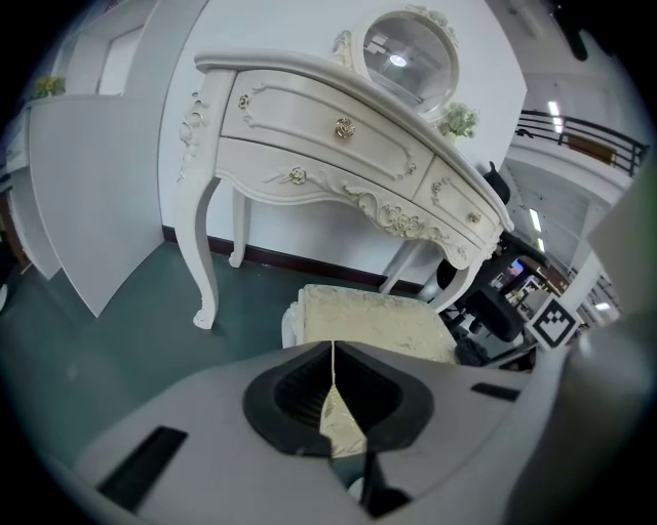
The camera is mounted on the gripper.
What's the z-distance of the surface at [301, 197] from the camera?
About 10.4 inches.
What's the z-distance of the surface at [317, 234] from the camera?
About 31.9 inches.
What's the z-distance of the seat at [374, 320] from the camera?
About 9.5 inches.
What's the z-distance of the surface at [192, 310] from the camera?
About 19.3 inches.
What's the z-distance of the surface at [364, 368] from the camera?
About 2.9 inches.
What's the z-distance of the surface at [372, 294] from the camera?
About 11.6 inches.
